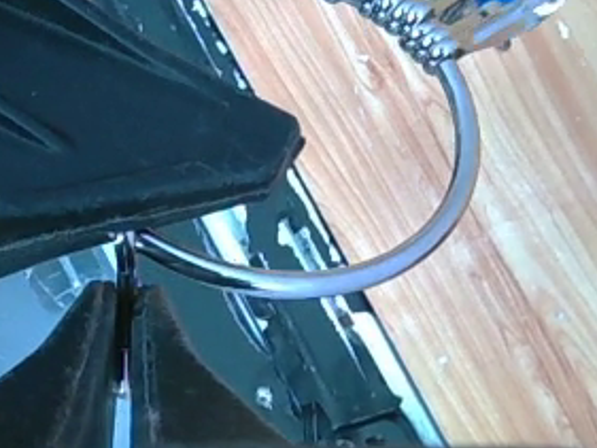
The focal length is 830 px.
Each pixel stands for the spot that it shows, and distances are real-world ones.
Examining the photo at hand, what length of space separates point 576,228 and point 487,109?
65mm

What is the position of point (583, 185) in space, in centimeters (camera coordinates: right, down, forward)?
(12.2, -1.7, 38.3)

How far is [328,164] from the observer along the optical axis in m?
0.421

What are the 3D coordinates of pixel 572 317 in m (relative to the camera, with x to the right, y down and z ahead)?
(0.122, 0.042, 0.399)

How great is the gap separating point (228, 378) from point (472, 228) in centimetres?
16.0

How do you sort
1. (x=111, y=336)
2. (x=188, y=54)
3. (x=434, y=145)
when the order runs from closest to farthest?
(x=111, y=336) → (x=434, y=145) → (x=188, y=54)

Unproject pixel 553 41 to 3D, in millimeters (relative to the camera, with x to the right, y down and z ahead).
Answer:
(107, -78, 371)

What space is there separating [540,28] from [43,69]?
11.32 inches

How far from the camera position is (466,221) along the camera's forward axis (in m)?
0.405

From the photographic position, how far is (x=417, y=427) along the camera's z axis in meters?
0.442

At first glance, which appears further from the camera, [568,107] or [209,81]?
[568,107]

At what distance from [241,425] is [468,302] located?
1.117 feet

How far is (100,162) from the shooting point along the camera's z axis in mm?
123

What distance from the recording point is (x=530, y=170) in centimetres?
38.9

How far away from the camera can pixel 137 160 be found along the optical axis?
12.5 cm

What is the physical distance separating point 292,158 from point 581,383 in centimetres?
31.3

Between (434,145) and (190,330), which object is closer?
(434,145)

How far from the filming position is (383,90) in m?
0.402

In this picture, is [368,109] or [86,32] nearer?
[86,32]

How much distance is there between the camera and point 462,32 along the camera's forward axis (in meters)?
0.160

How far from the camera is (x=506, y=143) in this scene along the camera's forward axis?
389 mm

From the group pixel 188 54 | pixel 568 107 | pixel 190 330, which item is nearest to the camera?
pixel 568 107

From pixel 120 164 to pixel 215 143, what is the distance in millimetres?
16
